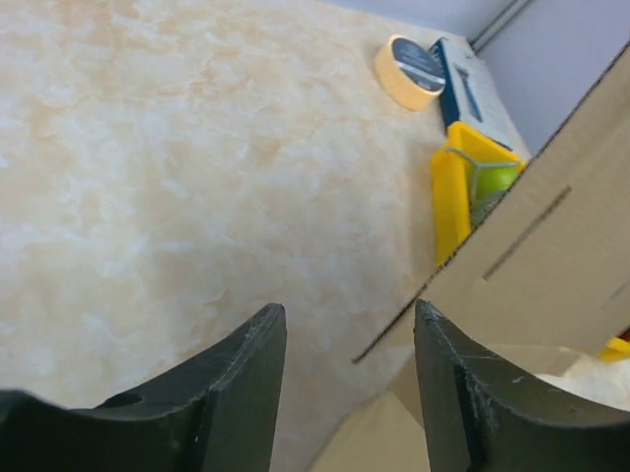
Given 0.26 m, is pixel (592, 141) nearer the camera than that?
Yes
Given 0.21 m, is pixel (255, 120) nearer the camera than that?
No
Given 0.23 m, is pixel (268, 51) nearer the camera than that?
No
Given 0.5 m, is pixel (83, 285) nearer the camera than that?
Yes
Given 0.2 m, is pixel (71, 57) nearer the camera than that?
No
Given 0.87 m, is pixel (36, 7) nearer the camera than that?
Yes
